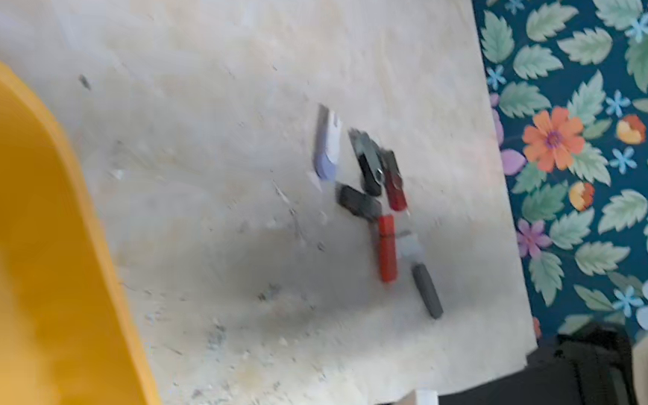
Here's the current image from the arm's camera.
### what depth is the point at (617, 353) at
Measured from the camera, the point at (617, 353) is 17.9 cm away.

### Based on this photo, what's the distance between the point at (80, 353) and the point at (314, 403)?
From the point at (80, 353) to the point at (314, 403) it is 17.6 cm.

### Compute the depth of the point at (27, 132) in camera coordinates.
In camera coordinates, the point at (27, 132) has a depth of 18.8 cm.

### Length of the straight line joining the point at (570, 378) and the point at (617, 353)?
The point at (570, 378) and the point at (617, 353) sit about 2.4 cm from each other.

